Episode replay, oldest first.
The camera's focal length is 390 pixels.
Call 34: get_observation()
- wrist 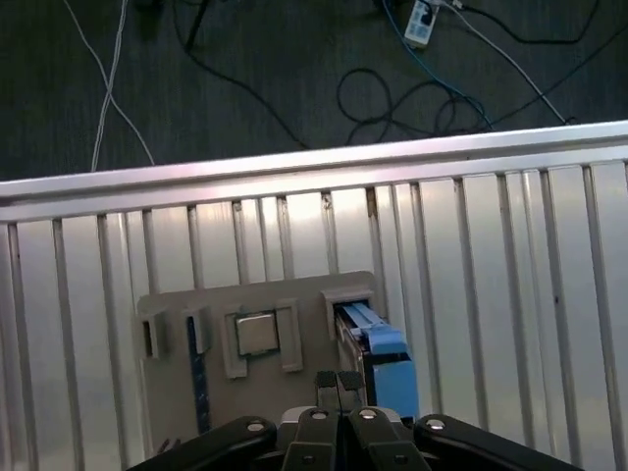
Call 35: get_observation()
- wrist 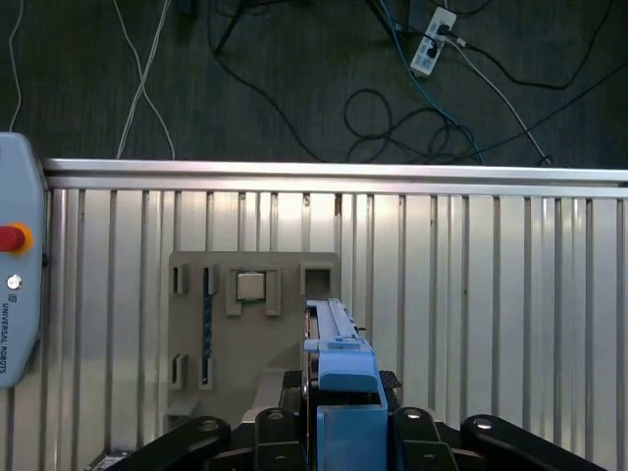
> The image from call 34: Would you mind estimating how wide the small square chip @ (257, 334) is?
about 3.2 centimeters
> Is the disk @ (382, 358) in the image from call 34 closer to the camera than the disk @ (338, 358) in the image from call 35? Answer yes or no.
no
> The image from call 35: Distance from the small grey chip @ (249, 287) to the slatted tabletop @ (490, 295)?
about 30.0 centimeters
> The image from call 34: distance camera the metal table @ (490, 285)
about 35.0 centimeters
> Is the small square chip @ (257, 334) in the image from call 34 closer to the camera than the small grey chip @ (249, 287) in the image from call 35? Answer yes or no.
yes
